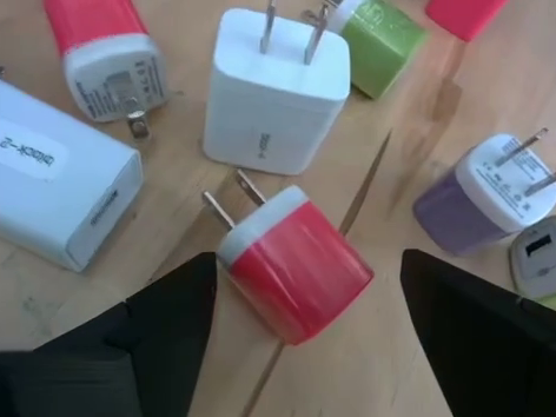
What's the grasp width for the white charger (metres)? The width of the white charger is 0.038 m.
I want to know how far the purple cube at (490, 192) is from the red cube at (292, 269). Answer in metres. The real-world distance between the purple cube at (490, 192) and the red cube at (292, 269) is approximately 0.067 m.
Guess how far the purple cube at (490, 192) is from the lens. Answer in metres. Along the camera's viewing axis, the purple cube at (490, 192) is 0.118 m out.
